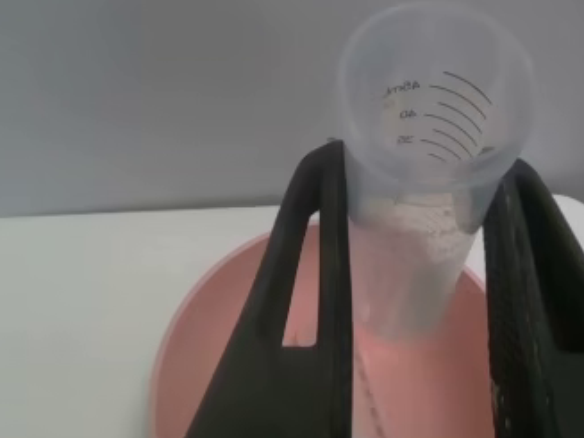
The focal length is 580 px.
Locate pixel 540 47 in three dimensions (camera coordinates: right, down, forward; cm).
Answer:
(12.3, -8.5, 27.1)

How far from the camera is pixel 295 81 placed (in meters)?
0.289

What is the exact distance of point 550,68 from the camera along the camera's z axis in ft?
0.927

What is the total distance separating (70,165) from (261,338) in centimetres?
29.1

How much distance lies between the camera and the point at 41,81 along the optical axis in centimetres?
29.1

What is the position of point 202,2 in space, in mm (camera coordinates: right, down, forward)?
(-38, -93, 251)

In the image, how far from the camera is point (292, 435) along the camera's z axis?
0.234 ft

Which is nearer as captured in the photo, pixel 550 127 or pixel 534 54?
pixel 534 54

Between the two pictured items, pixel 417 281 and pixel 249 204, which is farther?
pixel 249 204

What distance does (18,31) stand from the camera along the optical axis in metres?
0.265

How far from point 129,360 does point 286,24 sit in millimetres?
194

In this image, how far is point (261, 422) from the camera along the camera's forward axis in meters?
0.073

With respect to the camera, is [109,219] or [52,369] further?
[109,219]

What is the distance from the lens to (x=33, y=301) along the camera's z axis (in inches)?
13.83

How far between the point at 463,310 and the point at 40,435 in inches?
8.54

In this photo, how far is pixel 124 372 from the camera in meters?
0.322

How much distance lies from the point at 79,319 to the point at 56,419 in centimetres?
5.4

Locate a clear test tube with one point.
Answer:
(427, 149)
